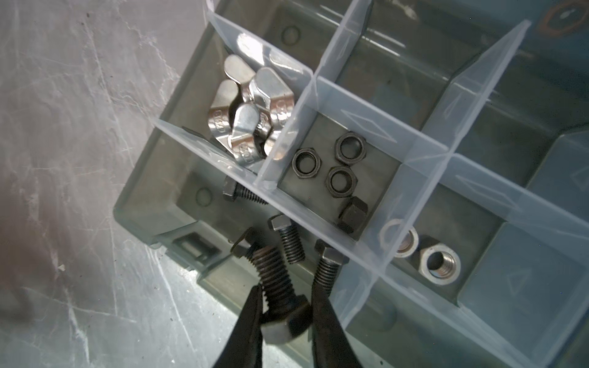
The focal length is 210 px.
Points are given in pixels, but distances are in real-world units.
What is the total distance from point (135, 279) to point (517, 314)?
0.866 ft

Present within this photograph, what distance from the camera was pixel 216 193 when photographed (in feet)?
0.562

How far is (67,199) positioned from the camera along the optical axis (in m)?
0.197

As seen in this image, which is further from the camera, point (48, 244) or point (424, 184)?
point (48, 244)

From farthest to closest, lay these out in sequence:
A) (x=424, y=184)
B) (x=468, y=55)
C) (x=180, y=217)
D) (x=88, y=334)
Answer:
(x=88, y=334)
(x=180, y=217)
(x=468, y=55)
(x=424, y=184)

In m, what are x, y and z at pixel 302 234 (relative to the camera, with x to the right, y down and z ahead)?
(0.011, 0.041, 0.160)

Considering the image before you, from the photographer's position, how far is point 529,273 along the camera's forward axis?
10.8 cm

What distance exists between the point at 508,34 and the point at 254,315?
0.539 ft

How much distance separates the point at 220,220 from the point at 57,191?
0.171m

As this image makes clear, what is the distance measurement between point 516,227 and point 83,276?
1.127ft

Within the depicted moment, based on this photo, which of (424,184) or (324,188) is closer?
(424,184)

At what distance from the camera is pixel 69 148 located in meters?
0.199

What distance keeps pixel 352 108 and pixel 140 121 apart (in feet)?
0.604

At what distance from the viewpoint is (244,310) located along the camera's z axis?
0.077 m

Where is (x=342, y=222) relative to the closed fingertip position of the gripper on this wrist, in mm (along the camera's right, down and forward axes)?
(37, -23, 44)

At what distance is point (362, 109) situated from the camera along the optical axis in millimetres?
107

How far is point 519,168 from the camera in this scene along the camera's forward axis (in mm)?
138

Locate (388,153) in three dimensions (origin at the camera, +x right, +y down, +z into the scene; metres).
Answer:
(0.072, -0.017, 0.148)

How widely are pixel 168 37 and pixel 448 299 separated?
11.63 inches

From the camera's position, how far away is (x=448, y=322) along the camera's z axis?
9.1 centimetres

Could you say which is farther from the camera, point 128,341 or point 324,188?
point 128,341

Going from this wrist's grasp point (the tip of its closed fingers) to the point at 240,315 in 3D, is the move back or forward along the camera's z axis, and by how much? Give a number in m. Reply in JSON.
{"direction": "back", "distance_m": 0.020}

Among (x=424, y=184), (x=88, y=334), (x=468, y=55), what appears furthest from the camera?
(x=88, y=334)

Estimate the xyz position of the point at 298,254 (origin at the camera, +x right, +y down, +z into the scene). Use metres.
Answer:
(0.007, 0.050, 0.144)

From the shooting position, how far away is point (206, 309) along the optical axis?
0.564 ft

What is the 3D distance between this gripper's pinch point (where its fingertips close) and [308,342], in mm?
56

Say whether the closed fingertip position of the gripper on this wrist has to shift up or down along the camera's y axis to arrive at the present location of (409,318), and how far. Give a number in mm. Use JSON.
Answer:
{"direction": "down", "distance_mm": 43}
